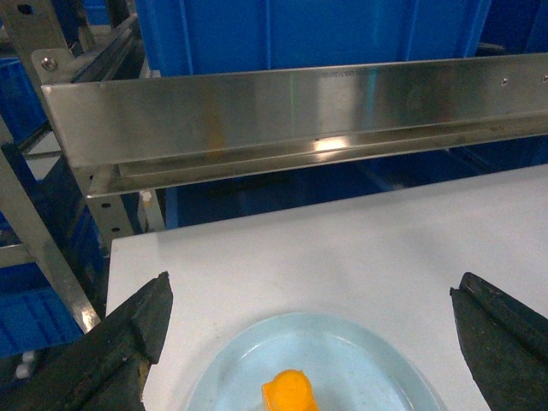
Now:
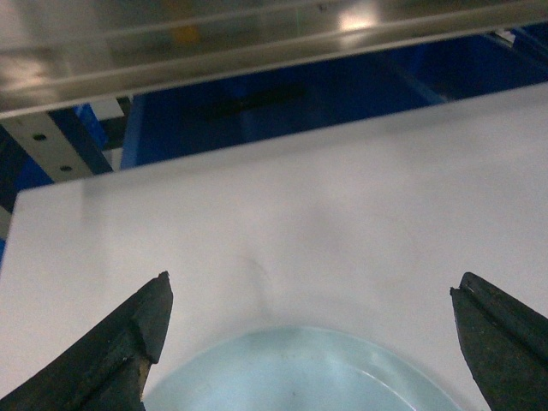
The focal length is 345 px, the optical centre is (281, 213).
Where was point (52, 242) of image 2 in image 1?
[141, 271]
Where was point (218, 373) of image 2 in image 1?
[260, 341]
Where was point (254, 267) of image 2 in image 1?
[276, 286]
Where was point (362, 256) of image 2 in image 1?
[343, 280]
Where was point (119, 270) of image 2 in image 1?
[188, 288]
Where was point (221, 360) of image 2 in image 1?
[262, 334]
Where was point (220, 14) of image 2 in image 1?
[264, 141]
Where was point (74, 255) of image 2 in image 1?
hidden
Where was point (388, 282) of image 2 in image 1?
[359, 294]
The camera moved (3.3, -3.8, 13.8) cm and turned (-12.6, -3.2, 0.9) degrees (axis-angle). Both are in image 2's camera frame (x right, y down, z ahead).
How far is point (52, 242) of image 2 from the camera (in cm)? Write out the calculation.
In image 1: (141, 271)
Lens distortion: small
Corrected for the turn = (141, 271) rotated by (12.6, 3.2, -0.9) degrees = (165, 196)
Shift in x = 165 − 52 = 113 px
Pixels from centre = 165 − 281 = -116 px
Depth = (focal length × move right − pixels from centre × move ahead) / shift = (345 × 3.3 − (-116) × 13.8) / 113 = (1138.5 − (-1600.8)) / 113 = 2739.3 / 113 = 24.2 cm
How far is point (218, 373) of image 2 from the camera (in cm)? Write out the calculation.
In image 1: (260, 341)
Lens distortion: small
Corrected for the turn = (260, 341) rotated by (12.6, 3.2, -0.9) degrees = (281, 260)
Shift in y = 260 − 373 = -113 px
Pixels from centre = 260 − 213 = 47 px
Depth = (focal length × move down − pixels from centre × move ahead) / shift = (345 × (-3.8) − 47 × 13.8) / (-113) = (-1311 − 648.6) / (-113) = -1959.6 / (-113) = 17.3 cm
